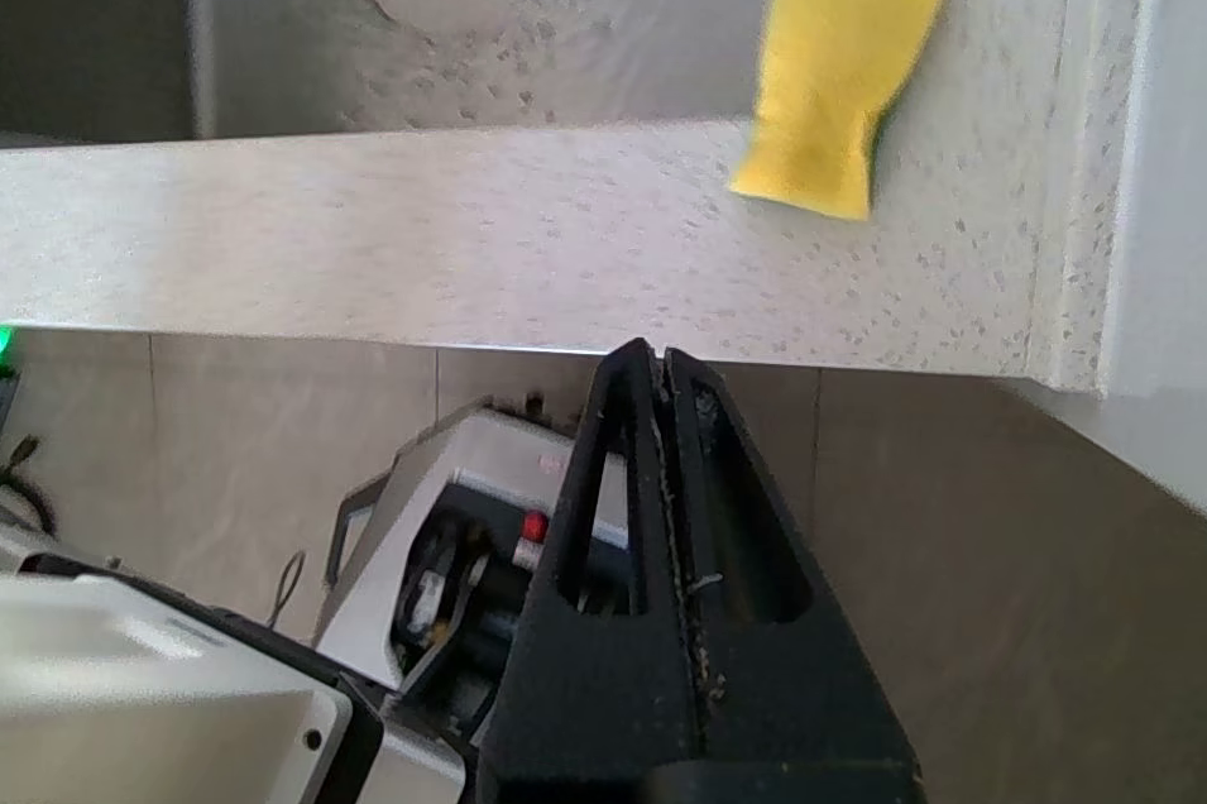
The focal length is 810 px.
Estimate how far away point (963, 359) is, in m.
0.319
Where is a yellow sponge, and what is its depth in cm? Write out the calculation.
Position in the image: (856, 0)
Endpoints: (763, 58), (898, 90)
Span in the image = √((898 - 763)² + (90 - 58)²) = 139 px
True span ≈ 5.2 cm
Depth = focal length × true span / span in the image = 810 × 5.2 / 139 = 30.3 cm
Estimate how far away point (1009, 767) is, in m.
1.174
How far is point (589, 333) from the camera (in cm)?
36.7
